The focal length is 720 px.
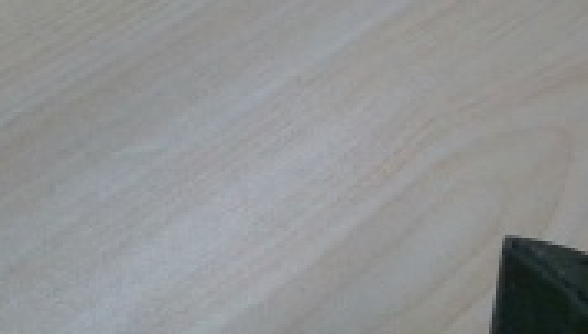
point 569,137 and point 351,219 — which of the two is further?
point 569,137

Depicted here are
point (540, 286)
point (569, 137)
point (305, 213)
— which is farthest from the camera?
point (569, 137)

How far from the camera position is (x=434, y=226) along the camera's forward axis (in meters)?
0.151

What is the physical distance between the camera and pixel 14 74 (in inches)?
5.94

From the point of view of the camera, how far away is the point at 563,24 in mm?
189

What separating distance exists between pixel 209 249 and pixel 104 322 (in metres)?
0.025

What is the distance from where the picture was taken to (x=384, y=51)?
17.4 centimetres

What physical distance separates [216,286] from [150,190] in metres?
0.024

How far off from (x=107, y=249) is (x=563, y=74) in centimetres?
11.4

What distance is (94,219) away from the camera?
13.7 cm

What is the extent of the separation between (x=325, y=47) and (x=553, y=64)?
0.054 meters

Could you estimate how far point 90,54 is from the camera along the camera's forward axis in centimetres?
15.7

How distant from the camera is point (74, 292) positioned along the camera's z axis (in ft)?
0.420

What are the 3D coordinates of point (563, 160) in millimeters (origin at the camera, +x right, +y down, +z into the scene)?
(57, -1, 167)

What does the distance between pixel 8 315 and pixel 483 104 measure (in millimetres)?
113

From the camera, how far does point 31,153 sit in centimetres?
14.1

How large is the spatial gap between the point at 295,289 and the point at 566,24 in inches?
3.96

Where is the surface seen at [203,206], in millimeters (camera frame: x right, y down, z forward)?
(-19, 8, 143)

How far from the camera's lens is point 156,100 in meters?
0.154

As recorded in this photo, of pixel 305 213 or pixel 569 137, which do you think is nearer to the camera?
pixel 305 213

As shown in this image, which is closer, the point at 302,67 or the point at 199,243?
the point at 199,243

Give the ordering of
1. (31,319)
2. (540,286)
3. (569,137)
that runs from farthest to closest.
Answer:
(569,137), (31,319), (540,286)

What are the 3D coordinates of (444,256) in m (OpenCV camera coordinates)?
(0.029, 0.018, 0.148)
